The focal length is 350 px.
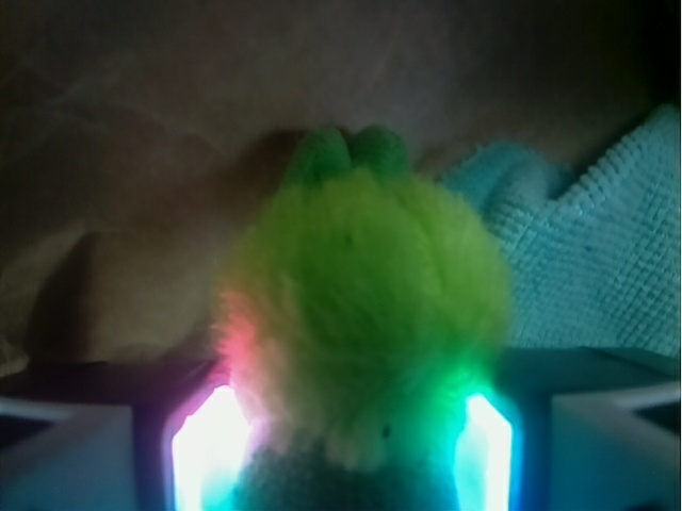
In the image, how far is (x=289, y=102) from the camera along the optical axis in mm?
93

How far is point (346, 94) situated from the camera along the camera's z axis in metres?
0.094

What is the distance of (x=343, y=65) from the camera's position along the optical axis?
9.4 centimetres

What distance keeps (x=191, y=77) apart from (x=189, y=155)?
0.023 meters

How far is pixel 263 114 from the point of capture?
0.305 ft

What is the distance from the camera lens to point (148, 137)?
0.303 ft

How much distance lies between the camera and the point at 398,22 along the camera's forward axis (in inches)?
3.70

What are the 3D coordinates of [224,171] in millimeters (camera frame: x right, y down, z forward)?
(-26, -23, 91)

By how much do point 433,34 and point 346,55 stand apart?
25 mm

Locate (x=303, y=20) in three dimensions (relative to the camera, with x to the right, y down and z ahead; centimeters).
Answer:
(-0.6, -6.7, 9.4)

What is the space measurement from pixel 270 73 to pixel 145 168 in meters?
0.042

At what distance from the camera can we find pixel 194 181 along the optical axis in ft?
0.297

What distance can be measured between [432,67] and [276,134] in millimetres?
47

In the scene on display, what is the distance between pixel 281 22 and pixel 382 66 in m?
0.030

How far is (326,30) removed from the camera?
94 millimetres

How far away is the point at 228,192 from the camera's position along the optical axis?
0.090 metres

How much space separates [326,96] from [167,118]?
0.043m

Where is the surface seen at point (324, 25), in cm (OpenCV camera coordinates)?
(0.0, -6.5, 9.4)
